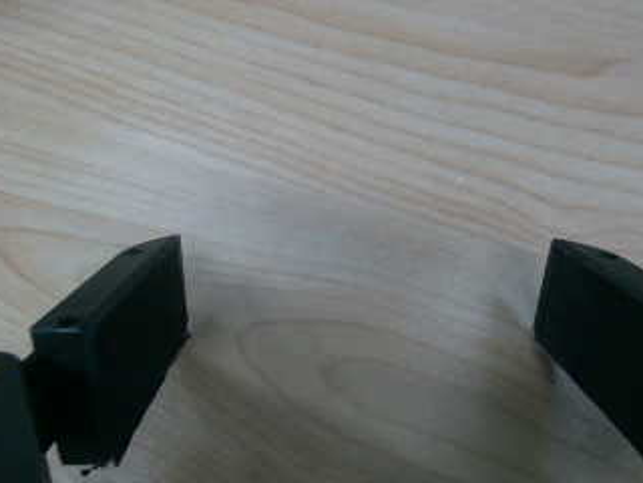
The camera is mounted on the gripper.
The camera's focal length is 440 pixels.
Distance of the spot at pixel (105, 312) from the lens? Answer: 6.4 centimetres
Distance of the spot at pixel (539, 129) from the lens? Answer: 13.1 centimetres
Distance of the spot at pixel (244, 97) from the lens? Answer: 13.8 centimetres
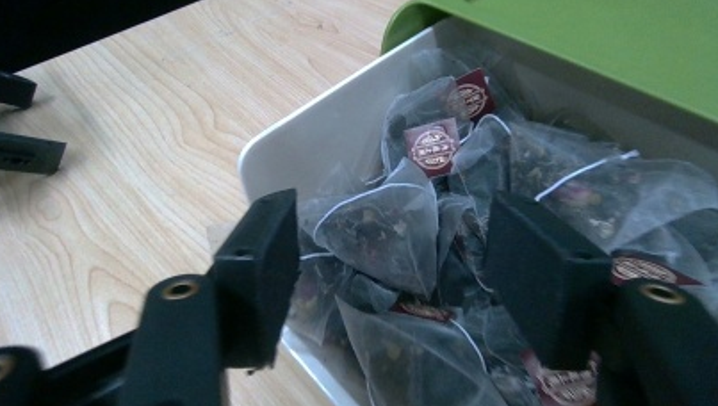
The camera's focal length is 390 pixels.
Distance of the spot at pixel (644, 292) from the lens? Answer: 6.5 centimetres
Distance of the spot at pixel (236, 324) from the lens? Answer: 7.1 centimetres
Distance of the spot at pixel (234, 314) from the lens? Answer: 7.0 centimetres
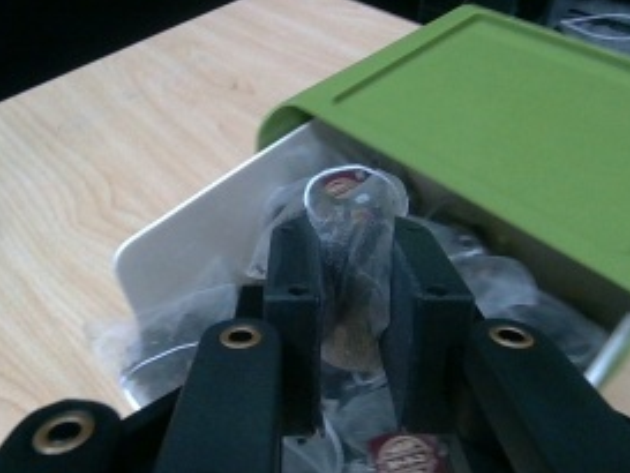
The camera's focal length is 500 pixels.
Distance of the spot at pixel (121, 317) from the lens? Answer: 28.3 centimetres
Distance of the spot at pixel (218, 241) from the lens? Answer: 19.9 centimetres
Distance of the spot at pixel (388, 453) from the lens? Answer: 15.2 centimetres
